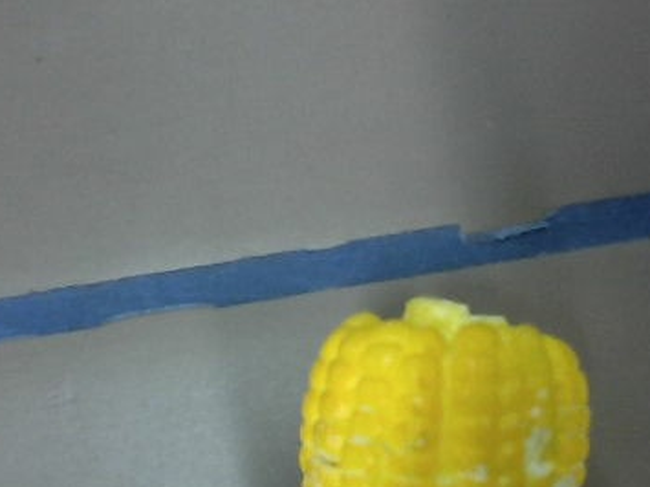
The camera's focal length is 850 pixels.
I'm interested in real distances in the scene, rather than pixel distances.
Prompt: Checking: how far is the point at (409, 66) from the point at (546, 123)? Tell me briefly.
Response: Best guess: 3.3cm.

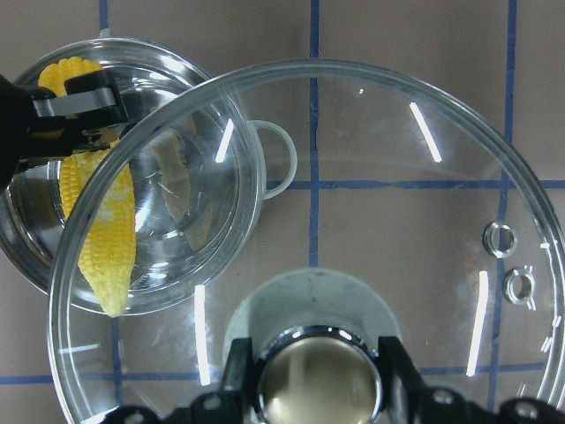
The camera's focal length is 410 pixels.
Prompt: Checking: how far is the point at (205, 385) from the point at (25, 229)? Tell me briefly.
Response: Best guess: 24.1cm.

